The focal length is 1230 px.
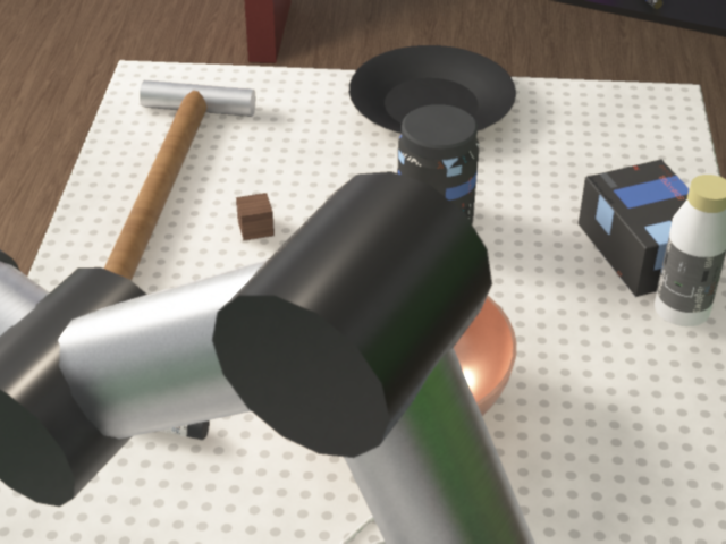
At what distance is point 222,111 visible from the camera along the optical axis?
1188 millimetres

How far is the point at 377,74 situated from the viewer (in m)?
1.229

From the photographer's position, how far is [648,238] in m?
0.978

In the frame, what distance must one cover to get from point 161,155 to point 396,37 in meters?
1.422

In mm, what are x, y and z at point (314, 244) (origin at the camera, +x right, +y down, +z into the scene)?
(-18, -10, 465)

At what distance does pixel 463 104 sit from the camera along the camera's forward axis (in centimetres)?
120.5

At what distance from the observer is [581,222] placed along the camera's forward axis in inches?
41.98

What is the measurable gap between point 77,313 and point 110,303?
0.016m

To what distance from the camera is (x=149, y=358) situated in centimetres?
51.6

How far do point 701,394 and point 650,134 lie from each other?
33.5 cm

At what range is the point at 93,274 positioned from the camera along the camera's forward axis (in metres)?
0.589

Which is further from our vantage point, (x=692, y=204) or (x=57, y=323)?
(x=692, y=204)

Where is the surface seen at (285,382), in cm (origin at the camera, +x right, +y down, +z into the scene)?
(-3.0, 4.2, 47.0)

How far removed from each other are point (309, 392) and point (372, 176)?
94mm

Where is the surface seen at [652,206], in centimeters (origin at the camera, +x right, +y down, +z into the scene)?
(23.5, -5.3, 100.8)

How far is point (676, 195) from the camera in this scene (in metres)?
1.020

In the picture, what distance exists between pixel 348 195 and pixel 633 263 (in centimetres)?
54.9

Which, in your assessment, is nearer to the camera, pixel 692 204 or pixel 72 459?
pixel 72 459

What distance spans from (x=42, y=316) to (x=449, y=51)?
76.2 centimetres

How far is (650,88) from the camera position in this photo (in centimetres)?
123.4
